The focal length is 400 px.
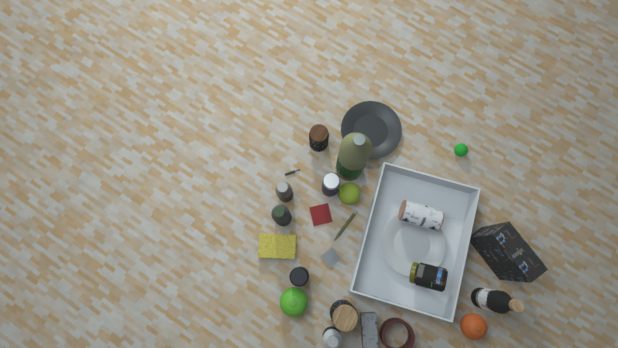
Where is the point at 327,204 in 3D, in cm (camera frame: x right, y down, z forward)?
(5.8, 9.6, 128.7)

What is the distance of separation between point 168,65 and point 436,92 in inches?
36.54

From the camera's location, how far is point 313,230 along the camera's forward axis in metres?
1.274

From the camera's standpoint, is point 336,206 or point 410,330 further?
point 336,206

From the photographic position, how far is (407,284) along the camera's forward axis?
1232mm

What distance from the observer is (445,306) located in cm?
121.5

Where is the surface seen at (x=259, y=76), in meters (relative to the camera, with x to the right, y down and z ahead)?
(-0.170, -0.334, 1.389)

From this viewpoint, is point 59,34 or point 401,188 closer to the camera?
point 401,188

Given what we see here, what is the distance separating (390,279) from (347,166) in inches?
15.24

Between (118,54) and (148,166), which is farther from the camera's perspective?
(118,54)

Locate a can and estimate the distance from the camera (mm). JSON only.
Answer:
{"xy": [421, 215], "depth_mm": 1189}

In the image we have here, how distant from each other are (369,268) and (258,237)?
1.176 ft

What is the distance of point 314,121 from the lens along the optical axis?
4.432ft

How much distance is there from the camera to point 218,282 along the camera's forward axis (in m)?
1.245

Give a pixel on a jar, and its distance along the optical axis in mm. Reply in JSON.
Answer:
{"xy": [428, 276], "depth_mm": 1142}

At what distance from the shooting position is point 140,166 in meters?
1.328

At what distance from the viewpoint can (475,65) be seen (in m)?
1.386

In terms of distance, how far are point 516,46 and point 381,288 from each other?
949 mm

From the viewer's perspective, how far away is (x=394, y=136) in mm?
1322

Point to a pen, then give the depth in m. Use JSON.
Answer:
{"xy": [346, 224], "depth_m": 1.266}
